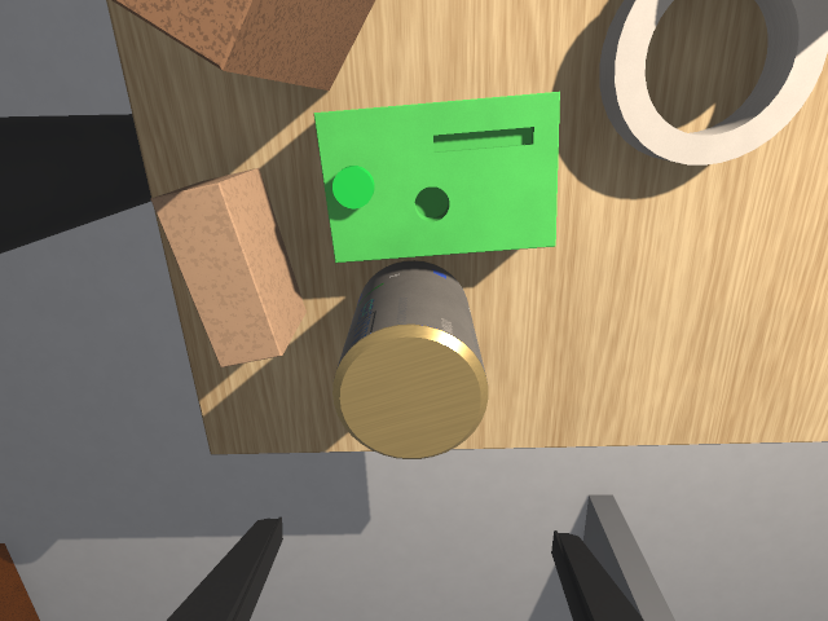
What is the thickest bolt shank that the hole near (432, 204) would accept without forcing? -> 0.02 meters
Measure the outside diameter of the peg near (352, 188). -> 0.02 meters
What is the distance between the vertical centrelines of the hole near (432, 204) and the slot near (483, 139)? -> 0.04 meters
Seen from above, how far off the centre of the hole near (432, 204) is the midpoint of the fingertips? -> 0.05 meters
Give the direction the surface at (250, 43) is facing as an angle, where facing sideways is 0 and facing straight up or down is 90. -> 0°
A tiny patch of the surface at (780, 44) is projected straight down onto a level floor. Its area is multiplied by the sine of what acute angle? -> 0°
